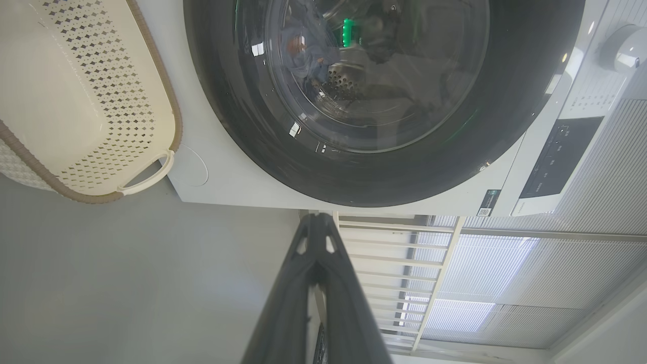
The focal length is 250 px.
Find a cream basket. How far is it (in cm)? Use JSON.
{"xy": [106, 75], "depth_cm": 37.8}
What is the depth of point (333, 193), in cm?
42.5
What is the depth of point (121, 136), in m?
0.418
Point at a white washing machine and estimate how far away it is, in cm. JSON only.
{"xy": [237, 189], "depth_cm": 51.9}
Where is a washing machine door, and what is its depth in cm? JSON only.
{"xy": [228, 116], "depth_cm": 37.2}
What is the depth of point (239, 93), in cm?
35.2
